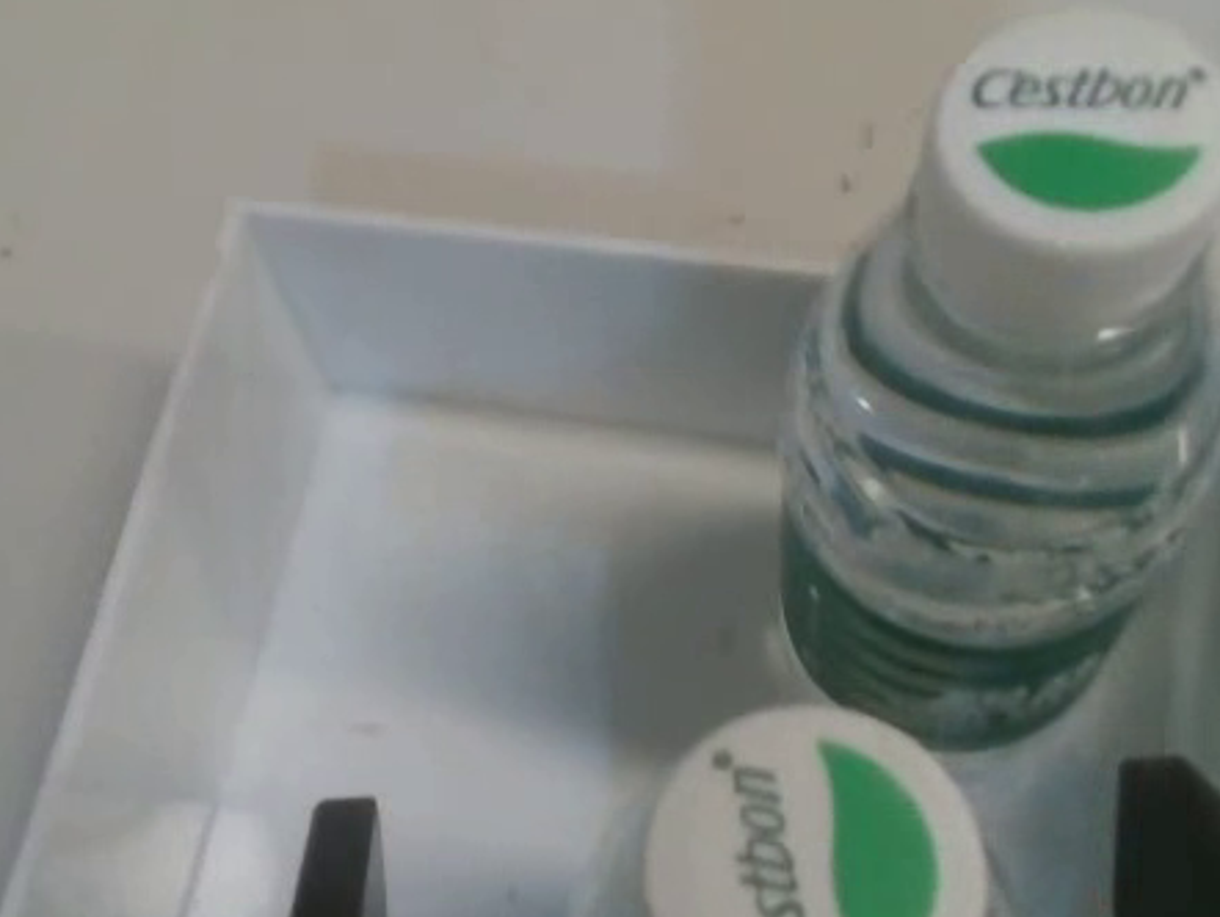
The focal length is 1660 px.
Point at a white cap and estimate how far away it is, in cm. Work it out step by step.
Pixel: (1083, 142)
Edges: (1029, 336), (1121, 14)
Span in the image = sqrt((1121 - 1029)^2 + (336 - 14)^2) = 335 px
Actual span ≈ 3.5 cm
Distance from the camera = focal length * actual span / span in the image = 1660 * 3.5 / 335 = 17.3 cm
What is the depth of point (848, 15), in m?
0.409
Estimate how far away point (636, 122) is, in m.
0.408
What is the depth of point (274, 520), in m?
0.367
